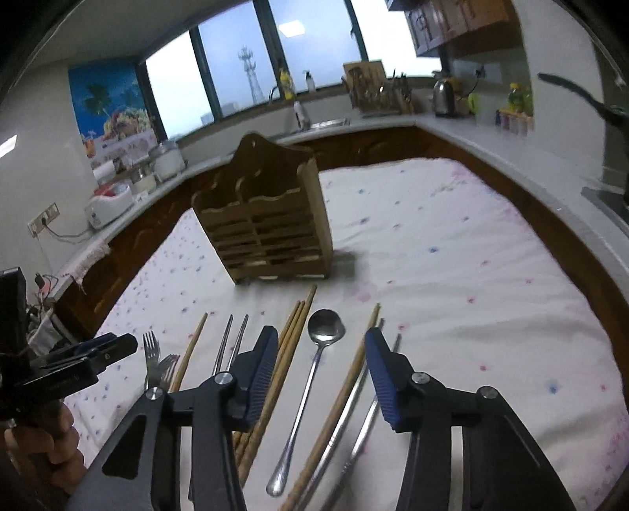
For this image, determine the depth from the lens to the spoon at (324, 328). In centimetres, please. 23.6 centimetres
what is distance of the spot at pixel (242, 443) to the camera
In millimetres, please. 158 millimetres
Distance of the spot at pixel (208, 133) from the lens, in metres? 1.666 metres
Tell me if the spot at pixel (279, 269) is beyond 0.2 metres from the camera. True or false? true
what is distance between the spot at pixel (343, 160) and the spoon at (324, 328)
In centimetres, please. 118.9 centimetres
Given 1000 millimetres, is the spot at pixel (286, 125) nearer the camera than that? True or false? false
